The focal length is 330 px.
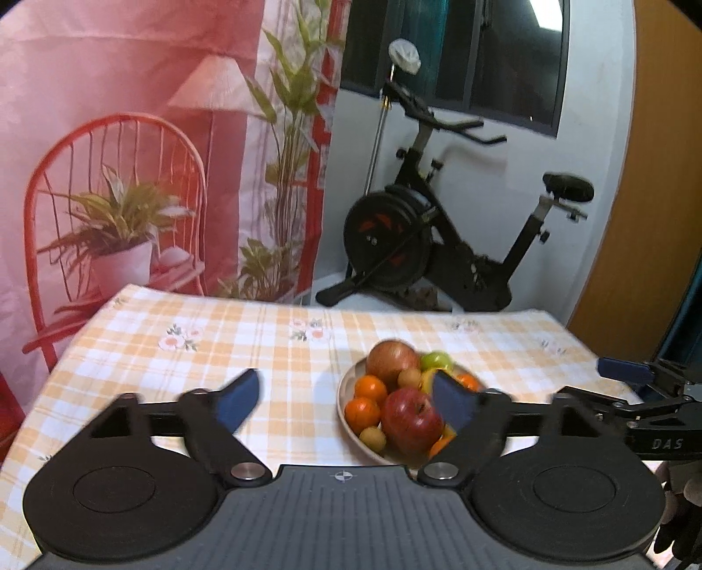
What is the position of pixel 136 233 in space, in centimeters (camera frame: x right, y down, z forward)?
(-39.1, -11.9, 52.1)

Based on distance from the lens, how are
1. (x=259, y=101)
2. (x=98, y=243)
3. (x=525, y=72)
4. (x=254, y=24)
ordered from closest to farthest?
(x=98, y=243) → (x=254, y=24) → (x=259, y=101) → (x=525, y=72)

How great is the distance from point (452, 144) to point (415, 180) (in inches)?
13.76

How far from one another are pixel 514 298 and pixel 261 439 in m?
1.462

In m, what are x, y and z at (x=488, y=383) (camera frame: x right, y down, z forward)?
(0.204, 0.123, 0.422)

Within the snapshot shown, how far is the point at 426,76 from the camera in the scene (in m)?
1.501

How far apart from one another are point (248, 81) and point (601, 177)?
137.2 centimetres

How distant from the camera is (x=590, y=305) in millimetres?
745

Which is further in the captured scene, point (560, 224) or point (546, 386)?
point (560, 224)

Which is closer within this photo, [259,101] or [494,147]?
[259,101]

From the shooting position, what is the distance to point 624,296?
25.99 inches

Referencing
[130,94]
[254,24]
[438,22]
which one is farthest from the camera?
[438,22]

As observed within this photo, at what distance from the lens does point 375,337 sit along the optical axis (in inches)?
19.48

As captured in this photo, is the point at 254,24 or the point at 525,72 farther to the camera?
the point at 525,72

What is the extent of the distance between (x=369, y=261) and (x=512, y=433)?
1.503 meters

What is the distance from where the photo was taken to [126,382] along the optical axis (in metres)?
0.322

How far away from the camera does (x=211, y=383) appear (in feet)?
1.170

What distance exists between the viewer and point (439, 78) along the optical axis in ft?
4.821

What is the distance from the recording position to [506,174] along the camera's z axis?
1.292 meters

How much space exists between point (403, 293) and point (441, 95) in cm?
111.4

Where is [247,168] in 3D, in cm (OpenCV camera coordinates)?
(-23.4, -31.1, 72.9)

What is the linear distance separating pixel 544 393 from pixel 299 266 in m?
0.847

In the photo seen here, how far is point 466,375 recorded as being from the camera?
387 mm
